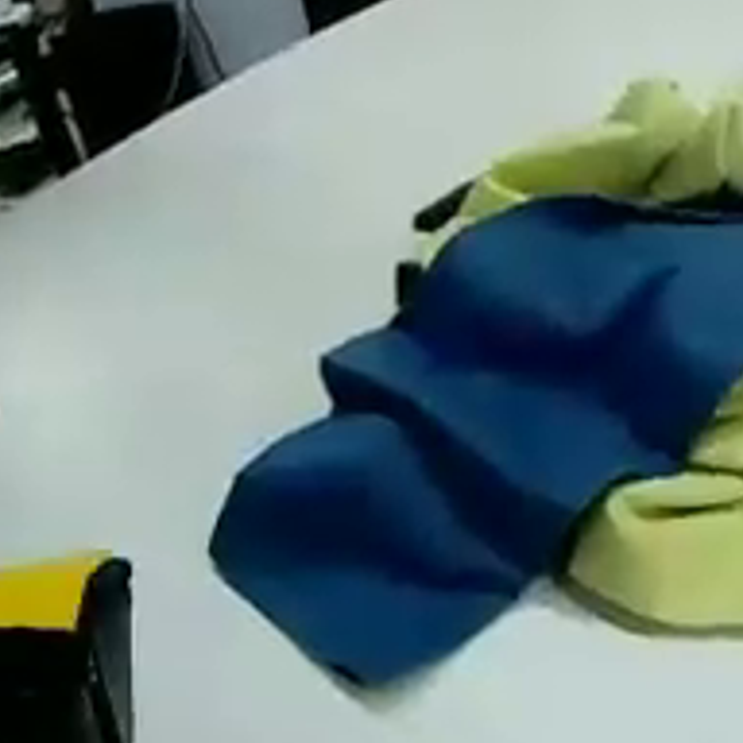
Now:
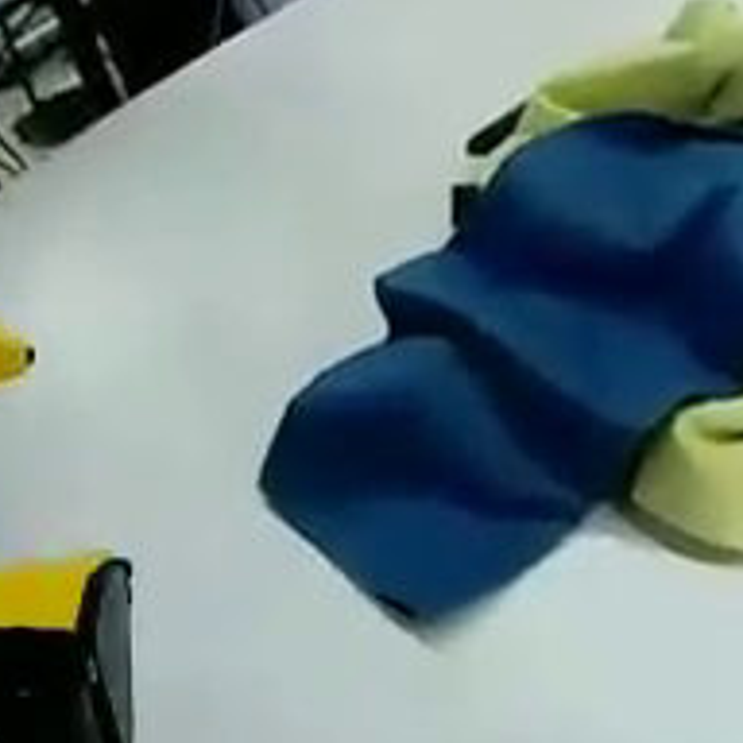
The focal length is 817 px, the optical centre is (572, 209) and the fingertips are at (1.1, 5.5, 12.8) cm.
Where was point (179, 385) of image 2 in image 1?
[132, 448]
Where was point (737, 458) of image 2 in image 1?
[670, 534]
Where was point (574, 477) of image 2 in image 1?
[514, 552]
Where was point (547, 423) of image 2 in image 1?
[487, 500]
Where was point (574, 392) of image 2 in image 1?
[513, 471]
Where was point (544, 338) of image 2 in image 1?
[484, 417]
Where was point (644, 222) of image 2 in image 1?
[583, 305]
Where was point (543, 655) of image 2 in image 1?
[487, 721]
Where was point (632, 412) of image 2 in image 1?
[570, 490]
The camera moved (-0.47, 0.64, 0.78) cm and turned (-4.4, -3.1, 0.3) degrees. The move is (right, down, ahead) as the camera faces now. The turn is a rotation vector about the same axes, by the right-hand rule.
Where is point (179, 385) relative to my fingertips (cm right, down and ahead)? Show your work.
Match in image 1: (132, 448)
Lens distortion: too large to triangulate
Estimated depth ≈ 29.3 cm
Right of the camera ≈ -15.6 cm
Down from the camera ≈ 7.0 cm
Offset = (right, down, depth) - fingertips = (-15.6, 7.0, 29.3) - (1.1, 5.5, 12.8) = (-16.7, 1.5, 16.5) cm
Would closing now pinch that exact spot? no
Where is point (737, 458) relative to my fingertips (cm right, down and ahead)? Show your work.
Match in image 1: (670, 534)
Lens distortion: large, but it mostly cancels out here
With the camera's turn undone = (670, 534) rotated by (4.4, 3.1, -0.3) degrees = (713, 465)
Shift in x = 713 - 737 = -24 px
Pixels from centre = 713 - 572 = 141 px
Depth = (focal length × move right - pixels from centre × move ahead) / shift = (817 × (-0.47) - 141 × 0.78) / (-24) = (-383.99 - 109.98) / (-24) = -493.97 / (-24) = 20.6 cm
Right of the camera ≈ 4.4 cm
Down from the camera ≈ 6.6 cm
Offset = (right, down, depth) - fingertips = (4.4, 6.6, 20.6) - (1.1, 5.5, 12.8) = (3.3, 1.1, 7.8) cm
Would closing now pinch that exact spot? no
